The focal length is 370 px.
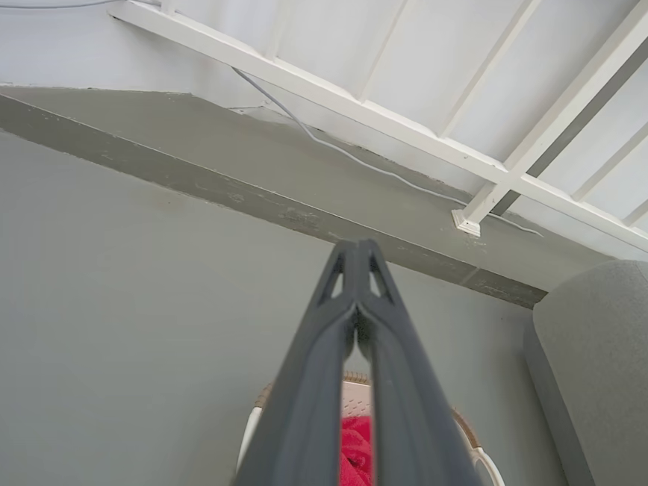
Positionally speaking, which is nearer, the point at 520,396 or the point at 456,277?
the point at 520,396

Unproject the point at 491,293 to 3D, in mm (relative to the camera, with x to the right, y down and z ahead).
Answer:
(403, 121, 868)

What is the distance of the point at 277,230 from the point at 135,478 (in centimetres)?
45.5

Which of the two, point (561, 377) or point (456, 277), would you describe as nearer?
point (561, 377)

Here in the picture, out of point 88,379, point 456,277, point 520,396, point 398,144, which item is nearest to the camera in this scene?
point 88,379

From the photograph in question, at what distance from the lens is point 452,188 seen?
1040 millimetres

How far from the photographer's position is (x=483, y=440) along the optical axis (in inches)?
23.51

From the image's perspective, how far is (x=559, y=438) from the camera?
1.939ft

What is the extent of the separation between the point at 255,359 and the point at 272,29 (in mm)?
567

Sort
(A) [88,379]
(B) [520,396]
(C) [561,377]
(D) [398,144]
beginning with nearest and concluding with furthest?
(A) [88,379] → (C) [561,377] → (B) [520,396] → (D) [398,144]

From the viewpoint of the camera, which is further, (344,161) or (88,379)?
(344,161)

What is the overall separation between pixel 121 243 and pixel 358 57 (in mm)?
672

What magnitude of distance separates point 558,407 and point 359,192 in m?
0.56

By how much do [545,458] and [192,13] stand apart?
1.04 m

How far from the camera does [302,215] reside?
74.0 centimetres

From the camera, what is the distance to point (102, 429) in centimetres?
42.5

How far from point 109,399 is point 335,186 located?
1.823ft

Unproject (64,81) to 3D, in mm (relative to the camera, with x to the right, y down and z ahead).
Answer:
(-473, -294, 665)

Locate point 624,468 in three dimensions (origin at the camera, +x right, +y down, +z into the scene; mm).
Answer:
(406, 307, 467)

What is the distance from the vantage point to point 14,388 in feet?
1.37

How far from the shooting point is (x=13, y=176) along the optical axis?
59.6 centimetres

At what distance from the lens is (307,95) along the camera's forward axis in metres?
0.70

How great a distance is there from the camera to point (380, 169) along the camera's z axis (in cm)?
94.6
